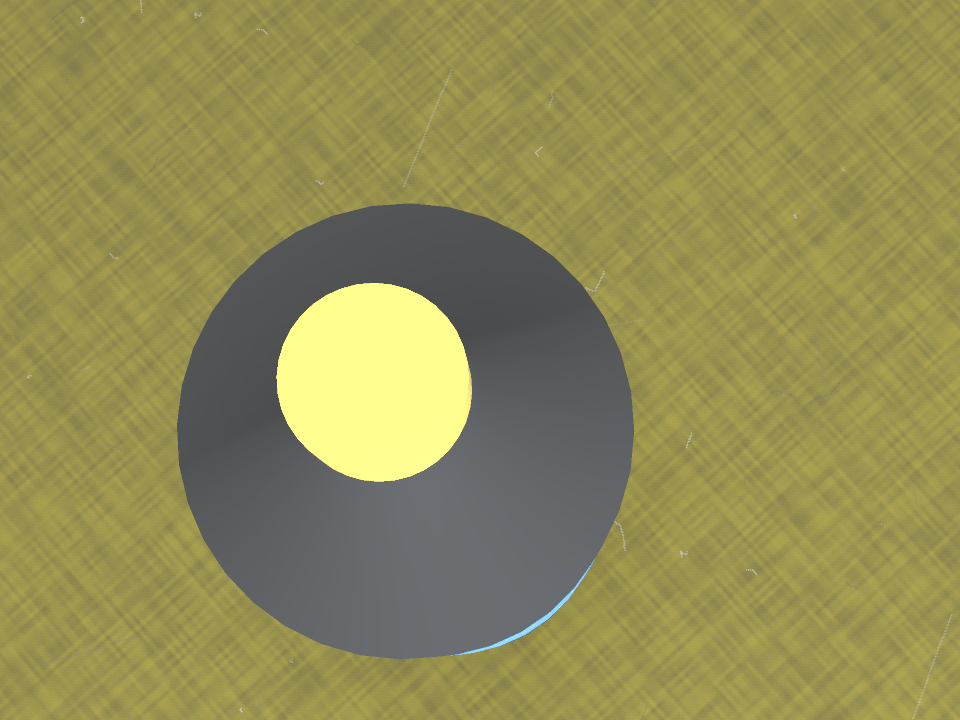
Distance between the point at (235, 336) and the bottle at (406, 432) please
I need it in inches. Roughly is fine. Write numbers in words.
=> three inches
From this vantage point, how far off is the bottle at (406, 432) in inches? Roughly is fine. Write numbers in words.
=> thirteen inches
How far into the scene is the point at (374, 277), counting from the camera in inches? Roughly is fine. Write numbers in words.
=> fifteen inches
Not the pixel distance, the real one: how far is the point at (516, 615) from the point at (341, 379) in inches? Roughly is fine. Write numbers in words.
=> three inches
How much distance separates the camera from the point at (235, 336) in inches? Roughly is fine. Write numbers in words.
=> sixteen inches
